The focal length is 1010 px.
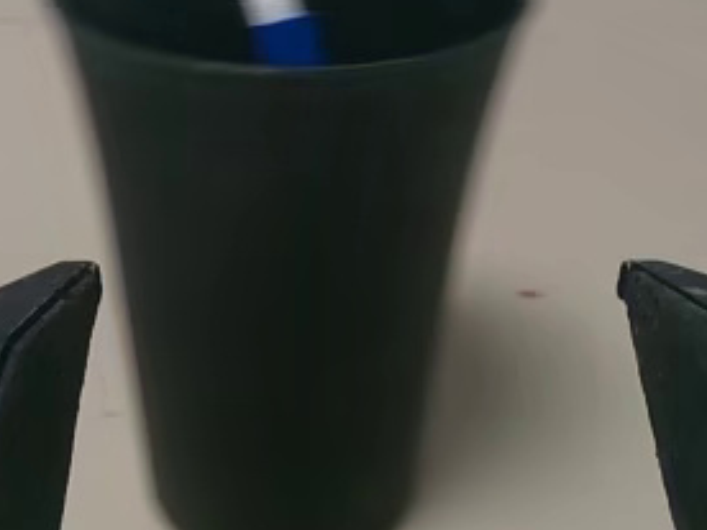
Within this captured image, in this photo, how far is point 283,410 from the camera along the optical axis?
180mm

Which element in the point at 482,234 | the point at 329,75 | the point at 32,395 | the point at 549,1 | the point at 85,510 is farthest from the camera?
the point at 549,1

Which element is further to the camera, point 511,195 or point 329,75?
point 511,195

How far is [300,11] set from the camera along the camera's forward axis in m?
0.20

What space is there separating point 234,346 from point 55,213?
17.1cm

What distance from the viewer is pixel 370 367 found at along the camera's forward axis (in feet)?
0.59

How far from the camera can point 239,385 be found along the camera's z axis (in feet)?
0.58

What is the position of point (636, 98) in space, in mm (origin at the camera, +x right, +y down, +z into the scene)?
(114, -68, 419)

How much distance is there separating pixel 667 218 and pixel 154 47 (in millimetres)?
204

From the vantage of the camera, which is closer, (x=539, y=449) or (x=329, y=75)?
(x=329, y=75)

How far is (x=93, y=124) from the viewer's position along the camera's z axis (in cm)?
16.1

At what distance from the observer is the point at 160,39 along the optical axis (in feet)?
0.63

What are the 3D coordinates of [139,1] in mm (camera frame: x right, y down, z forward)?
(-41, -51, 188)

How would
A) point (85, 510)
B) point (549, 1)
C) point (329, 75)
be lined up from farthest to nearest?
point (549, 1), point (85, 510), point (329, 75)

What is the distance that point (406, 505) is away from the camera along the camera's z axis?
22.1cm

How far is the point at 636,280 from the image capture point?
121 mm

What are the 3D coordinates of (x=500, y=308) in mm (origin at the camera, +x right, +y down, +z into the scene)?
(41, 12, 292)

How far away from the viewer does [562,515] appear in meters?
0.23

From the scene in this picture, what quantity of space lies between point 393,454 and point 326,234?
6.2cm

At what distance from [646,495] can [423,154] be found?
11.9 centimetres

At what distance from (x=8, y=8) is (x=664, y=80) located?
30.6 cm

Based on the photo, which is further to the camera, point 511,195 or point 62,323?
point 511,195

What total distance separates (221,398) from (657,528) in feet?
0.34
